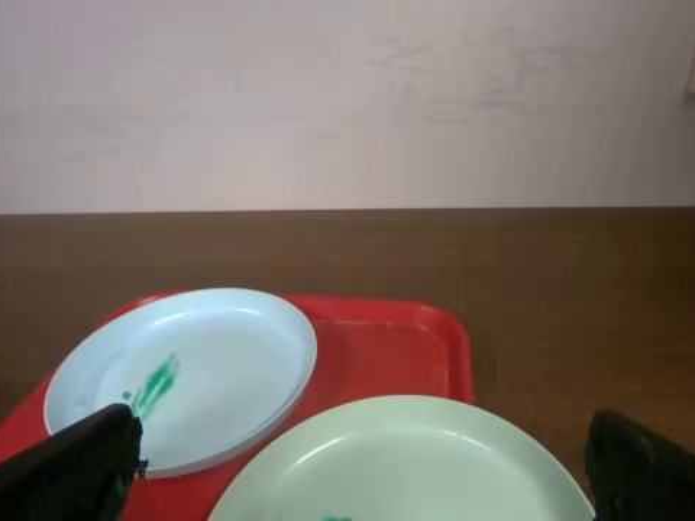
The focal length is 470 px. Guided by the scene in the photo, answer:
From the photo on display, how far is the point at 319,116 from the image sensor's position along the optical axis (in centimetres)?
57.9

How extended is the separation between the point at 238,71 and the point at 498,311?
1.336ft

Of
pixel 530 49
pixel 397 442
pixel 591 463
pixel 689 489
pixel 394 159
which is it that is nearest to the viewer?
pixel 689 489

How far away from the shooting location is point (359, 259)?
0.513m

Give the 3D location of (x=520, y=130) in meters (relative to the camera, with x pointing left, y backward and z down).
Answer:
(-0.210, -0.564, -0.157)

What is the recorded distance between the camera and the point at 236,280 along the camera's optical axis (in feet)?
1.607

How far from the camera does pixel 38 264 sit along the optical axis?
54.2cm

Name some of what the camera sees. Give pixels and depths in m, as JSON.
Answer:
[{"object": "mint plate", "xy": [409, 459], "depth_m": 0.273}, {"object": "pale wall", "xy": [335, 103], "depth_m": 0.569}]

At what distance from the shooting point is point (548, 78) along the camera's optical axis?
0.533 metres

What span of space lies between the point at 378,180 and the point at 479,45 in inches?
7.75

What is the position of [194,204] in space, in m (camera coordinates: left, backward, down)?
(0.210, -0.653, -0.077)

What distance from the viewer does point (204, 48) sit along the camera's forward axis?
21.73 inches

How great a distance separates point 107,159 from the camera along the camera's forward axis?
632mm

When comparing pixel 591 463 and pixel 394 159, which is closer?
pixel 591 463

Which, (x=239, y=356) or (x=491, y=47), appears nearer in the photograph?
(x=239, y=356)

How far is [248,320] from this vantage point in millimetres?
405

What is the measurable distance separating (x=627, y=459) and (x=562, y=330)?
336 mm

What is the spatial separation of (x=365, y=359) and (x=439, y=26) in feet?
1.251
